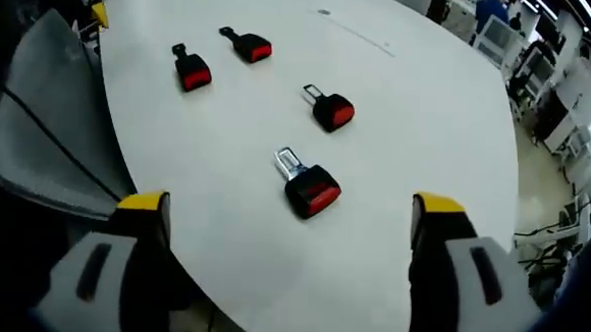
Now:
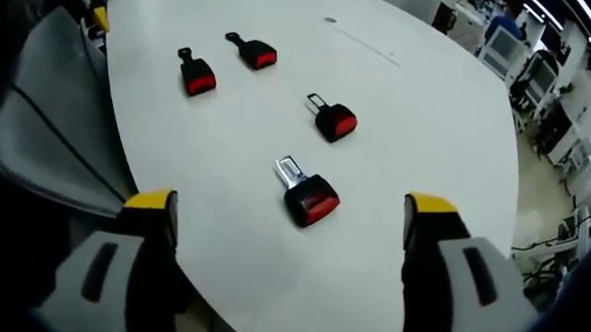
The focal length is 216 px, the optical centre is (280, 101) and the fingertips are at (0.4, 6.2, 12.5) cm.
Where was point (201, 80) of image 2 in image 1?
[196, 76]
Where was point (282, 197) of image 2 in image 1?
[283, 189]
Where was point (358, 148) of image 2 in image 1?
[356, 137]
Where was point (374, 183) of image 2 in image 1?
[374, 173]
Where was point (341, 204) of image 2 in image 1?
[343, 194]
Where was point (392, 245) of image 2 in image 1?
[398, 238]
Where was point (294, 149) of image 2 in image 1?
[293, 140]
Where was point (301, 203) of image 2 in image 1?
[302, 194]
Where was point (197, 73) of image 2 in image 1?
[192, 69]
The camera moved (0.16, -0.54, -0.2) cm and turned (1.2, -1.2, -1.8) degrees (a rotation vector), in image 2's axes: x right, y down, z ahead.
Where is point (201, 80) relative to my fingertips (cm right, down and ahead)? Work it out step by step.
In image 1: (196, 76)
Lens distortion: small
Without the rotation = (196, 76) rotated by (-1.2, 1.2, 1.8) degrees = (202, 78)
Disparity in y = 78 - 80 = -2 px, too small to triangulate
Depth by eye ≈ 32.3 cm
Right of the camera ≈ -12.4 cm
Down from the camera ≈ -3.2 cm
Offset = (right, down, depth) - fingertips = (-12.4, -3.2, 32.3) - (0.4, 6.2, 12.5) = (-12.8, -9.4, 19.8) cm
Between the fingers? no
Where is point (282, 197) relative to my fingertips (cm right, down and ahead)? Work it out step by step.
In image 1: (283, 189)
Lens distortion: small
Without the rotation = (283, 189) rotated by (-1.2, 1.2, 1.8) degrees = (285, 194)
Disparity in x = 285 - 282 = 3 px, too small to triangulate
Depth by eye ≈ 23.6 cm
Right of the camera ≈ 0.3 cm
Down from the camera ≈ 11.2 cm
Offset = (right, down, depth) - fingertips = (0.3, 11.2, 23.6) - (0.4, 6.2, 12.5) = (-0.1, 5.0, 11.1) cm
Between the fingers? no
